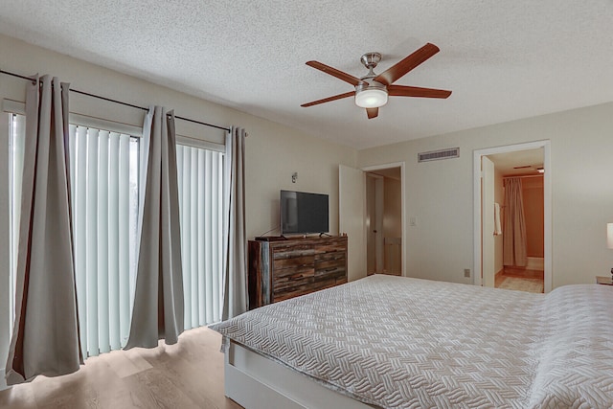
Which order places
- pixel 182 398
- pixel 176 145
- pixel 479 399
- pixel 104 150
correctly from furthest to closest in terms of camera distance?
pixel 176 145 > pixel 104 150 > pixel 182 398 > pixel 479 399

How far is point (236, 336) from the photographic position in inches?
72.1

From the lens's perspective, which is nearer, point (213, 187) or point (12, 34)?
point (12, 34)

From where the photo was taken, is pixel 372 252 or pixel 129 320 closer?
pixel 129 320

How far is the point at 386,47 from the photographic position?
2246 millimetres

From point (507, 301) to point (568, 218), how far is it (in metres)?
2.05

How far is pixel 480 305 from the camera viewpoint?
2125 millimetres

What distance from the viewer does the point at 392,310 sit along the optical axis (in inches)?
78.4

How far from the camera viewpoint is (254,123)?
3.82 m

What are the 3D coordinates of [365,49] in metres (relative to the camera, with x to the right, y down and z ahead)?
(0.44, -1.16, 2.28)

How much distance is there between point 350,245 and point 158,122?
132 inches

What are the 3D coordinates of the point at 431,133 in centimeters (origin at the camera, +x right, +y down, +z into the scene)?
(185, -105, 449)

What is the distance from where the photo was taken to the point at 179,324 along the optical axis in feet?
9.43

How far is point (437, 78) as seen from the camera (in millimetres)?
2715

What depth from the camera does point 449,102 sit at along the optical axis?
3.33 metres

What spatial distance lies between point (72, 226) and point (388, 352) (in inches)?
93.4

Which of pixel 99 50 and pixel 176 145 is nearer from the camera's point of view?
pixel 99 50

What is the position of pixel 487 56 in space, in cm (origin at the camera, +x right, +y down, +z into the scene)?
(140, -116, 237)

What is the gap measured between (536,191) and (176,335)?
827cm

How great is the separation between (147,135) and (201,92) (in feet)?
2.44

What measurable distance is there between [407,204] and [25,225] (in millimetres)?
4483

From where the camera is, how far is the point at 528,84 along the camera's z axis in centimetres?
287

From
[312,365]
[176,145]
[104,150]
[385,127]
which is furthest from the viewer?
[385,127]
